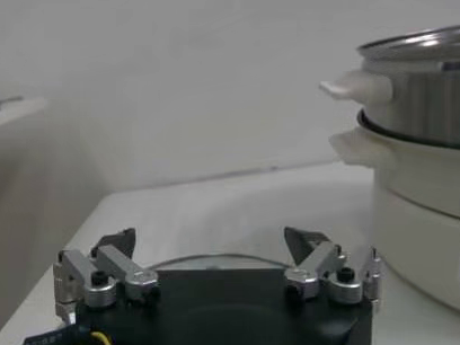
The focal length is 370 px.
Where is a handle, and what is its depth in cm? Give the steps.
Position in the image: (364, 87)
Opposite edges: (328, 81), (392, 93)
Apparent span = √((392 − 328)² + (93 − 81)²) = 65 px
Real span ≈ 5.8 cm
Depth = focal length × real span ÷ apparent span = 370 × 5.8 ÷ 65 = 33.0 cm
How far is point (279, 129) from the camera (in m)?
0.695
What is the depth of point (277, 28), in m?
0.647
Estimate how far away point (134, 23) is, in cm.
66.2
